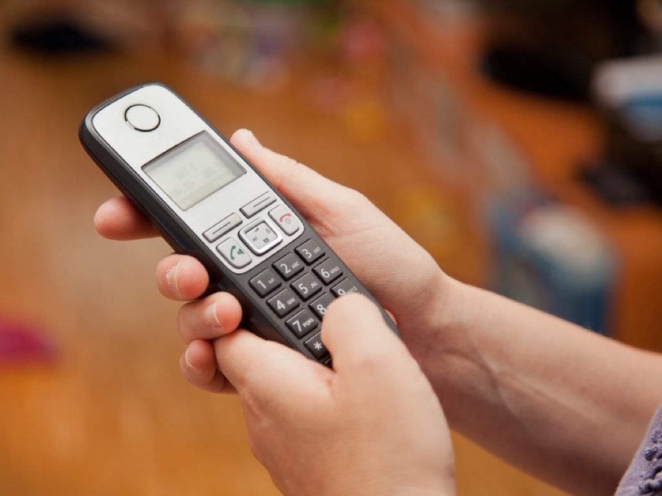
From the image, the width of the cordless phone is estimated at 3.9 cm.
